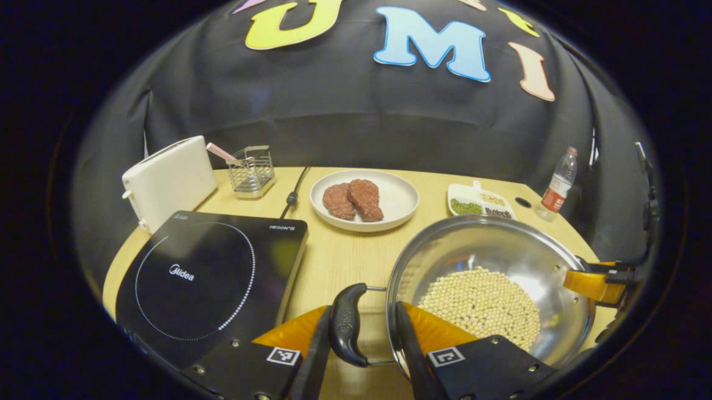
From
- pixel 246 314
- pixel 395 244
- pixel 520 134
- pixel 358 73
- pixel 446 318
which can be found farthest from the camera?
pixel 520 134

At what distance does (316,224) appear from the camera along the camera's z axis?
34.8cm

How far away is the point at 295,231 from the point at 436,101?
1.810 ft

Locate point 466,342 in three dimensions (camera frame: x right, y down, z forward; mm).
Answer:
(55, 81, 61)

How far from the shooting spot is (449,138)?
554 millimetres

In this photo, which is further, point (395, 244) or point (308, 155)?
point (308, 155)

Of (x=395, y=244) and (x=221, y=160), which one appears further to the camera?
(x=221, y=160)

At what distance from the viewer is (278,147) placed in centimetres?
57.8

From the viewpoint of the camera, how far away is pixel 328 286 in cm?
23.0

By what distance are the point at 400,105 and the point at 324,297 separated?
563 mm

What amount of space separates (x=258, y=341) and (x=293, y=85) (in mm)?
627

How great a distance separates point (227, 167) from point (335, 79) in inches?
19.82

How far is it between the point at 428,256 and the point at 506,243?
0.134 m

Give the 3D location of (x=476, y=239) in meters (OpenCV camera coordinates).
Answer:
(0.164, 0.059, 0.226)

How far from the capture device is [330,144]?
57.9cm

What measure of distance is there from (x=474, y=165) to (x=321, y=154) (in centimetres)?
53.0

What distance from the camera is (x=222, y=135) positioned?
0.532 metres

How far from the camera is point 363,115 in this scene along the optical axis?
0.525 metres

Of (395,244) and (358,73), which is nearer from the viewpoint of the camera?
(395,244)

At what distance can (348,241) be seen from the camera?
312 millimetres

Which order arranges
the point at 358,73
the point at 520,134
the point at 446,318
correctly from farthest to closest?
the point at 520,134
the point at 358,73
the point at 446,318

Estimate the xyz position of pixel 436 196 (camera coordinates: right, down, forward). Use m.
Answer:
(0.193, -0.010, 0.445)

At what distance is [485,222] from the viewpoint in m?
0.221
